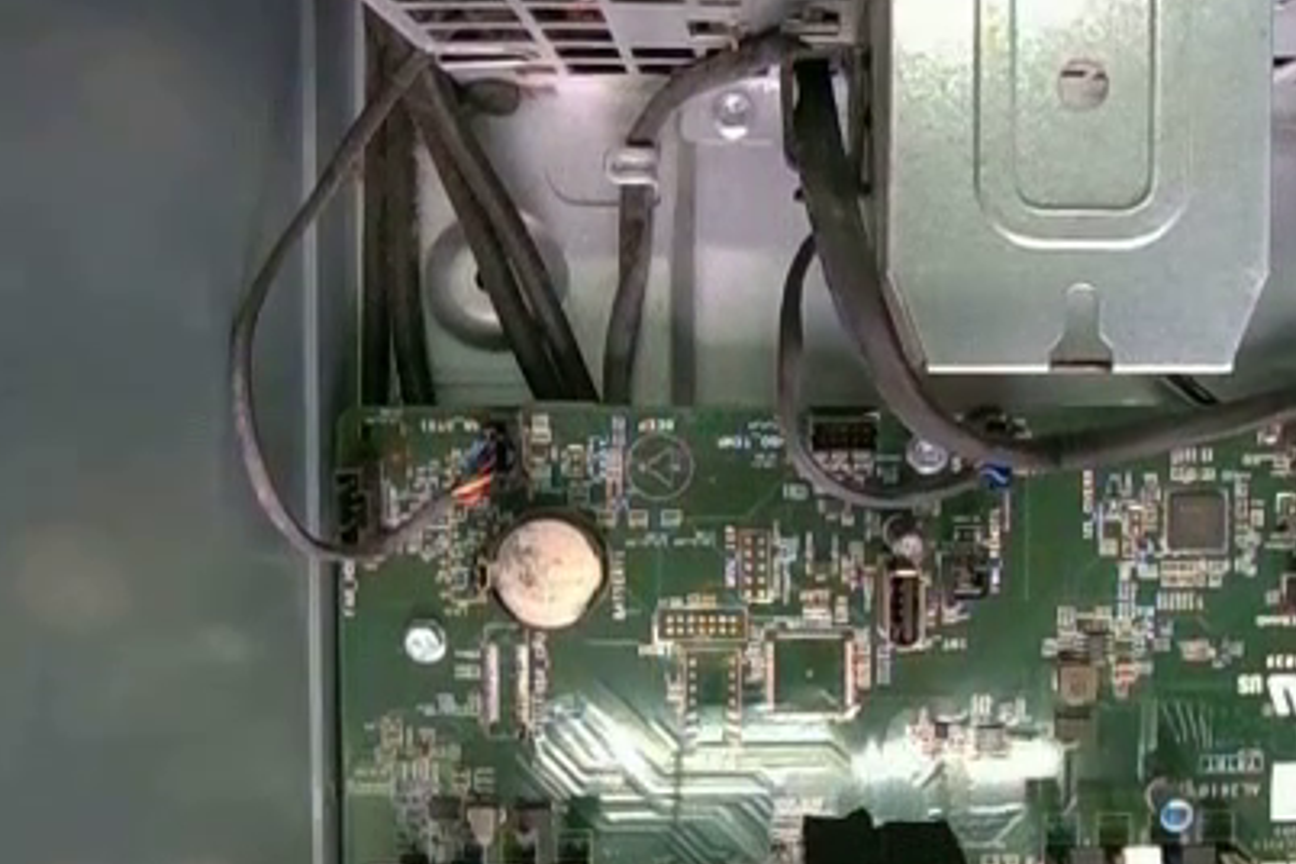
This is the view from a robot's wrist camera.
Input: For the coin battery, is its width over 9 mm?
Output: yes
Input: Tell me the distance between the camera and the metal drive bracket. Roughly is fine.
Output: It's about 158 mm away.
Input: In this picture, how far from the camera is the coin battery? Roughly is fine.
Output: About 234 mm from the camera.
